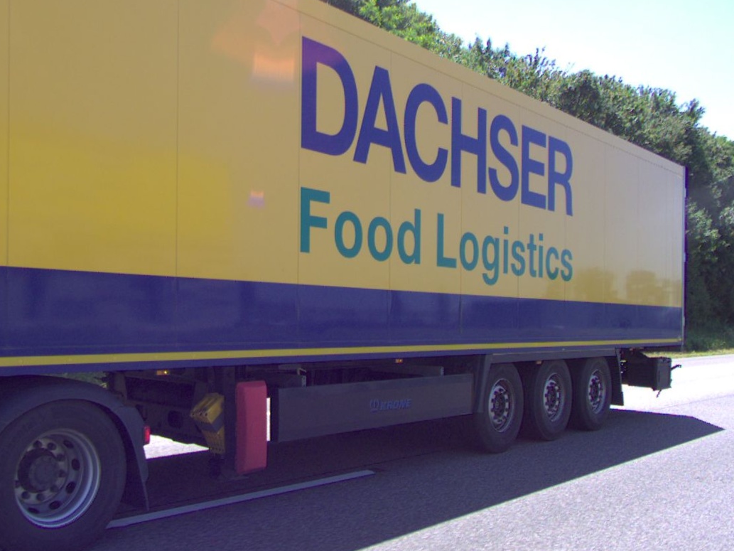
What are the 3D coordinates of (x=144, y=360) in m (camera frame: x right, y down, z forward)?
(-1.46, 0.54, 4.46)

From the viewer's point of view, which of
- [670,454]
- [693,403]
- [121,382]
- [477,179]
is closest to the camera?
[121,382]

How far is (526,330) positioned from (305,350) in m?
3.66

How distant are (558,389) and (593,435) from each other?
0.76m

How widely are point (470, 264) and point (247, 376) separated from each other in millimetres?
2839

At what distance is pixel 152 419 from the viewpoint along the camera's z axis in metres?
6.92

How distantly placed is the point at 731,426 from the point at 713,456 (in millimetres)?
2963

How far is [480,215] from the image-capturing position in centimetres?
781

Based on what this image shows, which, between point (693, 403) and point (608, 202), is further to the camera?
point (693, 403)

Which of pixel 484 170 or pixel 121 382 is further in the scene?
pixel 484 170

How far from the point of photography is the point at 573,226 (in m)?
9.55

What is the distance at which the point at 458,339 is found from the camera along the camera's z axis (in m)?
7.44

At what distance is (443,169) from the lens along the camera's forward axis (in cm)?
728

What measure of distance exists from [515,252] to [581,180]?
200 cm

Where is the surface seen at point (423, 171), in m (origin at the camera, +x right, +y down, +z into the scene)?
(0.52, -0.94, 7.04)

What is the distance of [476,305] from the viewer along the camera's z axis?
7687 mm

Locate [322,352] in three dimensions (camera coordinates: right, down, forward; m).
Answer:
(-0.37, 0.60, 5.78)

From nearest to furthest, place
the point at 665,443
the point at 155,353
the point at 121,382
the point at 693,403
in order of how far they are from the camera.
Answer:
the point at 155,353, the point at 121,382, the point at 665,443, the point at 693,403

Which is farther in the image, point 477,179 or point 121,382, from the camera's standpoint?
point 477,179

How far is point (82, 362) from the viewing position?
4070mm

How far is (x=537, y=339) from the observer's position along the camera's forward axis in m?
8.71

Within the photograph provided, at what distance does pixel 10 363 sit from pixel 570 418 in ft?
24.9

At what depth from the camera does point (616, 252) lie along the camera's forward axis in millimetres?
10580
